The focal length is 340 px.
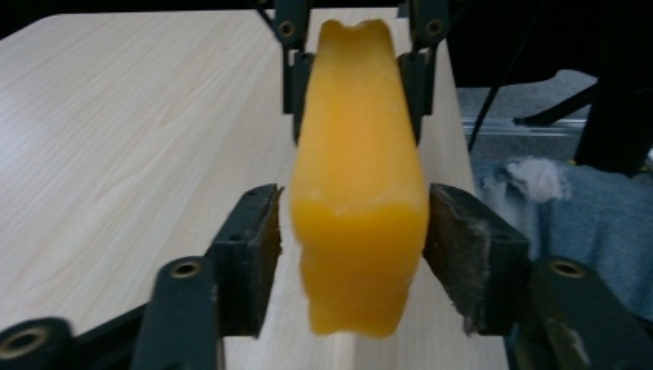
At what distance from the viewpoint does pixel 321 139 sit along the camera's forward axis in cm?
9.4

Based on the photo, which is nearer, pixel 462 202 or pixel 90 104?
pixel 462 202

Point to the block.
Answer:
[358,191]

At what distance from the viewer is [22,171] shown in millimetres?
260

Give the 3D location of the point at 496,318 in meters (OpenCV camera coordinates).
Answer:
(0.037, 0.029, 0.072)

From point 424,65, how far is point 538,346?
9.7cm

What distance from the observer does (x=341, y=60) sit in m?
0.12

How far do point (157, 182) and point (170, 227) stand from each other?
0.05 meters

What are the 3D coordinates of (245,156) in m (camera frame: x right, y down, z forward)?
(-0.063, -0.022, 0.261)

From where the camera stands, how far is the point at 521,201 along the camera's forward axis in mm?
262

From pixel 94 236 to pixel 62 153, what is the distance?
109 mm

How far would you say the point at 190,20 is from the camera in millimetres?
467

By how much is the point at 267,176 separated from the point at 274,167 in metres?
0.01

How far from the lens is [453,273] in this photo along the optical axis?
83 mm

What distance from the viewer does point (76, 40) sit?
0.44 m

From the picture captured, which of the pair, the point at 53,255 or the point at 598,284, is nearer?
the point at 598,284

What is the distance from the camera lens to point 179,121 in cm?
29.9

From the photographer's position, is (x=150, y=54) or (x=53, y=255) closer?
(x=53, y=255)
